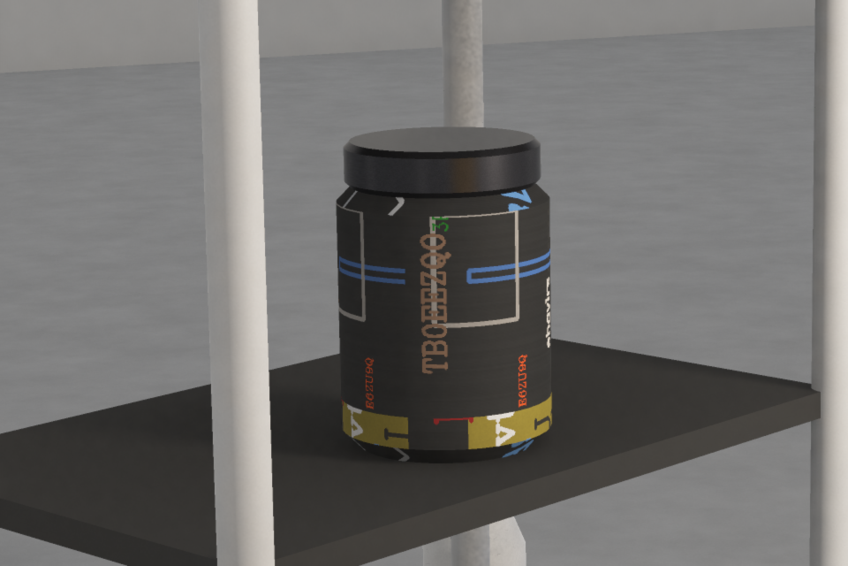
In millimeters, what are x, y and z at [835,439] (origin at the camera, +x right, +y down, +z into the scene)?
(148, 56, 935)

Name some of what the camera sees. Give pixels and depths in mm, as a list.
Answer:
- jar [444,294]: 829 mm

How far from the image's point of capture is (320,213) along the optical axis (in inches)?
96.85

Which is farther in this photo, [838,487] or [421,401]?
[838,487]

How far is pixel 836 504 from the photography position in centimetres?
94.0

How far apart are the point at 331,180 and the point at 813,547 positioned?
1741 millimetres

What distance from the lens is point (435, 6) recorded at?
3.96 metres

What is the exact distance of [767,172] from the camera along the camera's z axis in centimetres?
266.6

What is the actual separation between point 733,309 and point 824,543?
3.431ft

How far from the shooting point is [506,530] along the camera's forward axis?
3.630ft

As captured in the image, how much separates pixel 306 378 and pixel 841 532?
0.20m

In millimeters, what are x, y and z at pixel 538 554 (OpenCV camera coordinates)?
(60, 143, 1364)

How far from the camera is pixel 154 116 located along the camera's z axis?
321.1 cm

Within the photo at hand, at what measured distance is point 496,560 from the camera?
3.611ft

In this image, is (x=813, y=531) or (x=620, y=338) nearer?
(x=813, y=531)

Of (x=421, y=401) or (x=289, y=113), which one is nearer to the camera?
(x=421, y=401)

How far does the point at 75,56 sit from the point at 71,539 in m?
3.03

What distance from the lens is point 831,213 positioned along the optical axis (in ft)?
3.02
